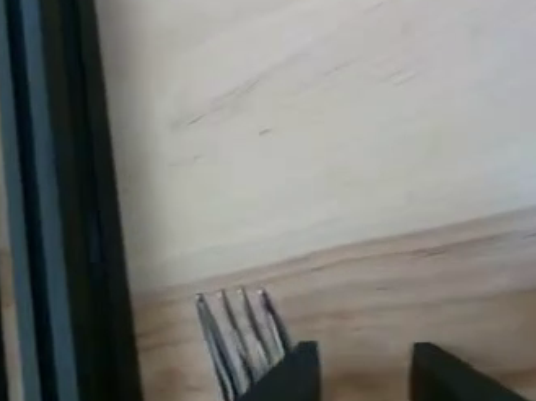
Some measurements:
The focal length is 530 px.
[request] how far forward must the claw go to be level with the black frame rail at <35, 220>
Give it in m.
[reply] Approximately 0.037 meters.
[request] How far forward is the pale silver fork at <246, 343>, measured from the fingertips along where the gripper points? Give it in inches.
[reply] It's 0.7 inches.
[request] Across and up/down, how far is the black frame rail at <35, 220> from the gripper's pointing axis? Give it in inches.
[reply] It's 3.3 inches left and 0.8 inches up.
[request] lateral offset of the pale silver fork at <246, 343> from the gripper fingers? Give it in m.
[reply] Best guess: 0.027 meters left.
